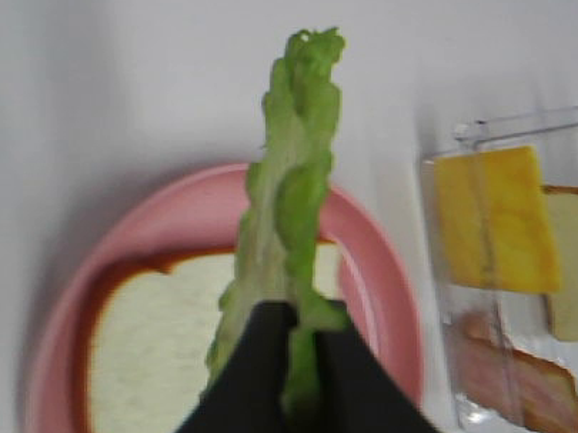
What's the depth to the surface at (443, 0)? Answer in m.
The camera is 0.47 m from the surface at (443, 0).
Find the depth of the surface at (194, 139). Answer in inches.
It's roughly 14 in from the lens.
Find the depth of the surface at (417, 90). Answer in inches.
Looks like 18 in.
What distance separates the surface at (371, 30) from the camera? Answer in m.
The surface at (371, 30) sits about 0.43 m away.
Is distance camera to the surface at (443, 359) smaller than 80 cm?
yes
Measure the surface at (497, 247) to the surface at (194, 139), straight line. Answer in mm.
I'd say 180 mm.
